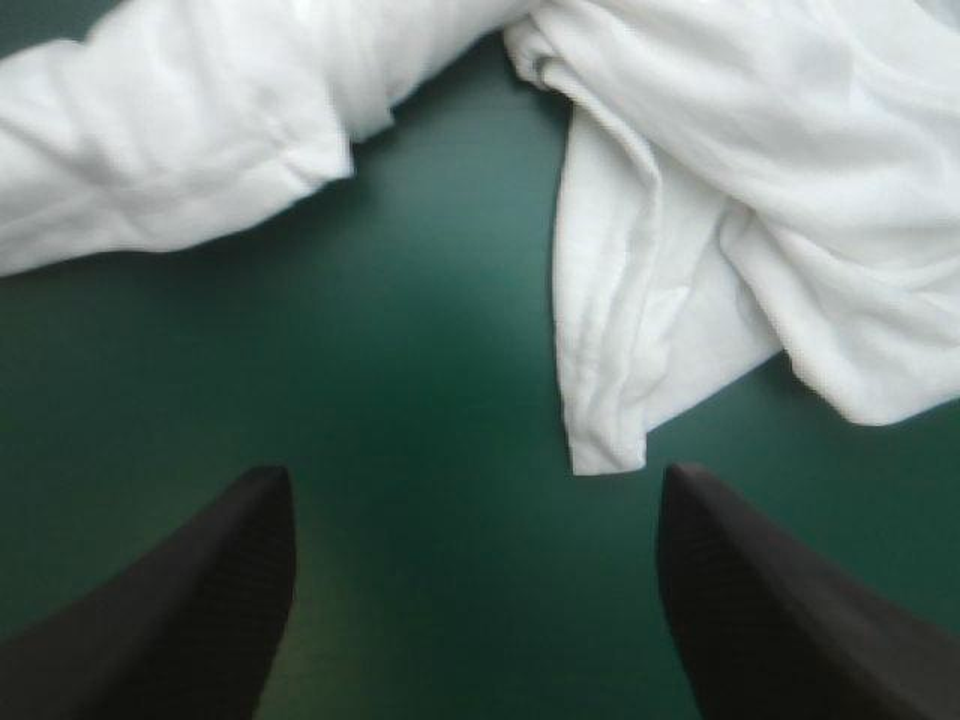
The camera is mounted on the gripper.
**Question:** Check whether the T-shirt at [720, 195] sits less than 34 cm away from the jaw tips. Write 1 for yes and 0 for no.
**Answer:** 1

